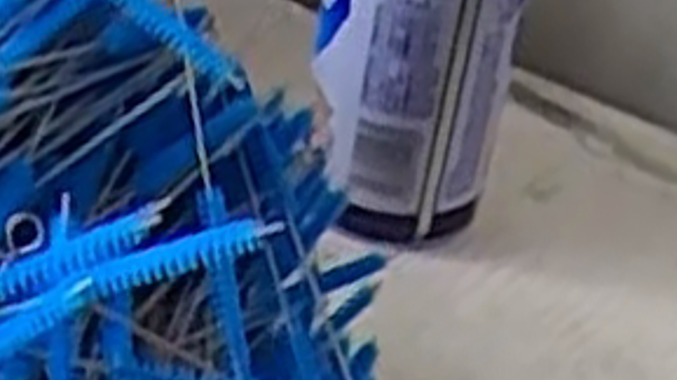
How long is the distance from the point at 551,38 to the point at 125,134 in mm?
393

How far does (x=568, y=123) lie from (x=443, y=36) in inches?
5.38

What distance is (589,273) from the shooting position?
0.603 metres

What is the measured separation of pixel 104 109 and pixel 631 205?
27.7 centimetres

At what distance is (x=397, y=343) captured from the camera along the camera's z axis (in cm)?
55.6

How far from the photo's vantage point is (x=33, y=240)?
356mm

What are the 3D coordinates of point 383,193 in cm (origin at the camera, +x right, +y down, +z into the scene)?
(1.5, 0.1, 58.9)

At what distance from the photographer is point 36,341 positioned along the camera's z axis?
349mm

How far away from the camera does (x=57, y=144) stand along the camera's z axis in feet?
1.316

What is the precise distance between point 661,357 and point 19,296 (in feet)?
0.913

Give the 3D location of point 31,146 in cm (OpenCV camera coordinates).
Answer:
(-6.9, -1.0, 39.4)

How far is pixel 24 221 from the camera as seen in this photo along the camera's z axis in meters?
0.353

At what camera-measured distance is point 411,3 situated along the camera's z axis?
542 millimetres

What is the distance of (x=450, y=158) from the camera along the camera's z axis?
1.907 feet

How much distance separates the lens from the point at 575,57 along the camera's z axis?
767mm

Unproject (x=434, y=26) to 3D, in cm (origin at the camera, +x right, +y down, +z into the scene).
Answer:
(2.9, -5.0, 54.5)

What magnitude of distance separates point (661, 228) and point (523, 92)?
3.18 inches
